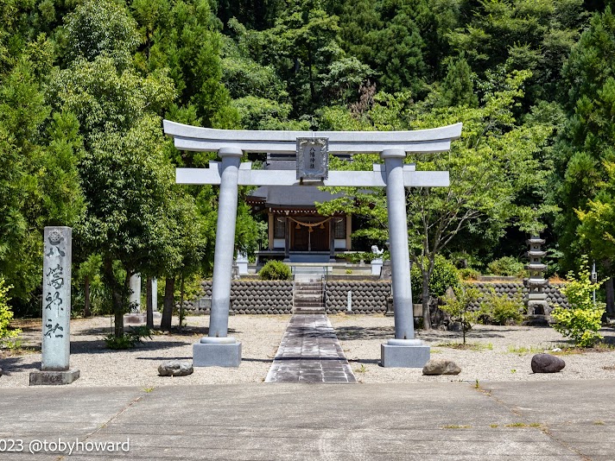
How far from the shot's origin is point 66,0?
25911 millimetres

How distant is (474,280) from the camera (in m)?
30.5

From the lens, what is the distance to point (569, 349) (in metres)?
16.0

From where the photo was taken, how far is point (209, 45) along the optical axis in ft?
72.2

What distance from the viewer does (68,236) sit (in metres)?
11.9

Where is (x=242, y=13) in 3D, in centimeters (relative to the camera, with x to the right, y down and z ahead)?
(-504, -1680, 5692)

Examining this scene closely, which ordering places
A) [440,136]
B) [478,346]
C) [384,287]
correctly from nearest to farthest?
1. [440,136]
2. [478,346]
3. [384,287]

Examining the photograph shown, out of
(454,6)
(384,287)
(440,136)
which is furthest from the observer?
(454,6)

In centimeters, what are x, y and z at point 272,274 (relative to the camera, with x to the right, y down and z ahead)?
(-151, 192, 3175)

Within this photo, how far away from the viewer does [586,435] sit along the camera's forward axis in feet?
23.9

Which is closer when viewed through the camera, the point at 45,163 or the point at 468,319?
the point at 45,163

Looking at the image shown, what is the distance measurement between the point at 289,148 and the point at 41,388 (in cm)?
626

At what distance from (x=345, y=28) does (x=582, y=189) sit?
28205 mm

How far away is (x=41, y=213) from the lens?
13.5m

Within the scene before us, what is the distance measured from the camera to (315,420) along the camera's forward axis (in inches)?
318

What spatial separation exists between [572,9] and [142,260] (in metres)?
35.5

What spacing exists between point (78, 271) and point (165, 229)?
28.2ft

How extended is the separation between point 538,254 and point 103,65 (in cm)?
1732

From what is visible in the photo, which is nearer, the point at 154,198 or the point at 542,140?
the point at 154,198

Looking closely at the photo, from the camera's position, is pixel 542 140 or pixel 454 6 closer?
pixel 542 140

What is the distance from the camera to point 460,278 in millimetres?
26893

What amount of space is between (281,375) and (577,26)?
3818 centimetres

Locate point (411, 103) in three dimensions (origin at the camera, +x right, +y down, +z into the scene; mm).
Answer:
(6295, -7706, 44485)
